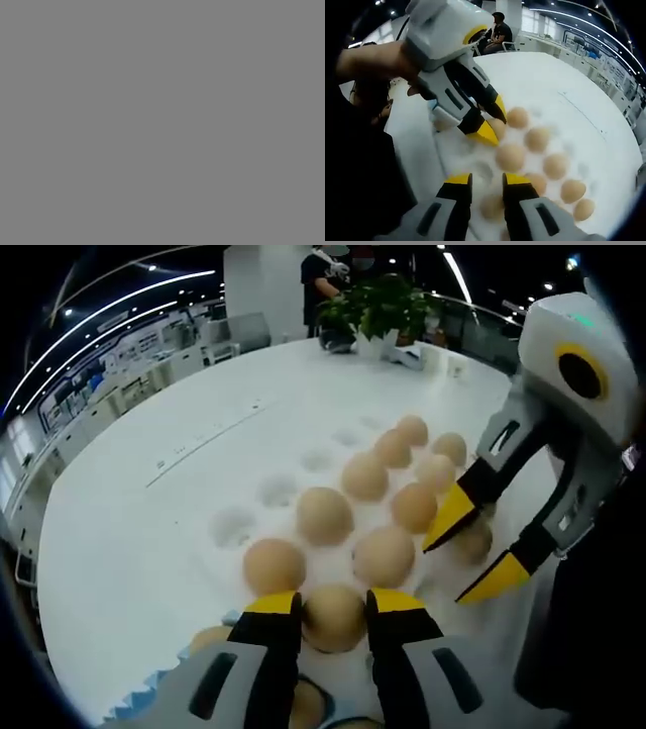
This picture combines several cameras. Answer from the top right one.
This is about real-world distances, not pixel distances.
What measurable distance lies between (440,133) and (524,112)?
6.04 inches

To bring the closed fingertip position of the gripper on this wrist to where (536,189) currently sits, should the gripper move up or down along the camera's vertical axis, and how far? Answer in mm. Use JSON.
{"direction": "down", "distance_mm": 25}

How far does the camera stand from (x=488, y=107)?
0.532ft

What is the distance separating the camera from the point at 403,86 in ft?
1.265

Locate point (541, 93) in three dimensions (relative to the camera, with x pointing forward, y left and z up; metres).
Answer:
(0.295, -0.172, 0.096)

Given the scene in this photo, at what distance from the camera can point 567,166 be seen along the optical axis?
0.111m

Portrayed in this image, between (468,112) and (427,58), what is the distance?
0.228 ft

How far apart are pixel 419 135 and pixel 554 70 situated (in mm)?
671

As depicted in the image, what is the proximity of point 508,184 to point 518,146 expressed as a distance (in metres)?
0.076

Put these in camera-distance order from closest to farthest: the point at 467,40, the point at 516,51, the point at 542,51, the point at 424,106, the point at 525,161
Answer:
the point at 467,40
the point at 525,161
the point at 424,106
the point at 516,51
the point at 542,51

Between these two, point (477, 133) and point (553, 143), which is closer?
point (477, 133)

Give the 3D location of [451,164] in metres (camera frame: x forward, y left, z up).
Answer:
(0.140, 0.053, -0.060)

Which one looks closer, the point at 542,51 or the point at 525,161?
the point at 525,161

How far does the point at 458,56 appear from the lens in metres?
0.108

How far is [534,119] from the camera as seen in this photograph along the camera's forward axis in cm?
19.0

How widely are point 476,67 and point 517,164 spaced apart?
0.475 ft

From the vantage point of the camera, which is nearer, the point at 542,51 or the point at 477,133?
the point at 477,133

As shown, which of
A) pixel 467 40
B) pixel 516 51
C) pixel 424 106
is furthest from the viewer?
pixel 516 51

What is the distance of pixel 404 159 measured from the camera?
0.555ft

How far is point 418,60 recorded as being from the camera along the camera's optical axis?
0.212ft

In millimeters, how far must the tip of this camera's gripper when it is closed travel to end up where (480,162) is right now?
26

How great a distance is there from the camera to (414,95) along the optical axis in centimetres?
31.6

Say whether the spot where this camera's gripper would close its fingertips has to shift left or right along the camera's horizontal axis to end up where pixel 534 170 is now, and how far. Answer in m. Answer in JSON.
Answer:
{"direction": "right", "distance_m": 0.057}

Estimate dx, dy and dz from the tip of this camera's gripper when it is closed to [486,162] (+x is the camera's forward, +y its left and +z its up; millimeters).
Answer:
(15, 12, 2)

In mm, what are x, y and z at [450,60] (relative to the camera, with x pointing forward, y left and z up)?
(101, 43, 74)

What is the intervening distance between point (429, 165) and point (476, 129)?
0.431 feet

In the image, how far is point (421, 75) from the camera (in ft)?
0.246
